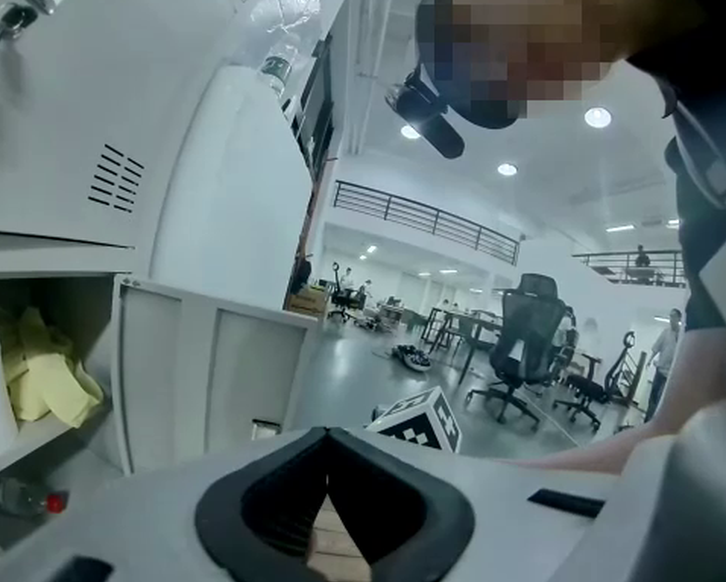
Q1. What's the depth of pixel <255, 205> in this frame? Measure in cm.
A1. 40.2 cm

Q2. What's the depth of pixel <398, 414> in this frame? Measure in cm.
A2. 19.1 cm

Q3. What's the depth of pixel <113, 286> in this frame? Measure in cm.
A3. 17.4 cm

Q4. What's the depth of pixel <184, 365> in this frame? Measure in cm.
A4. 21.9 cm

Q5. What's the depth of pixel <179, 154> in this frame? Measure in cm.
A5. 23.6 cm

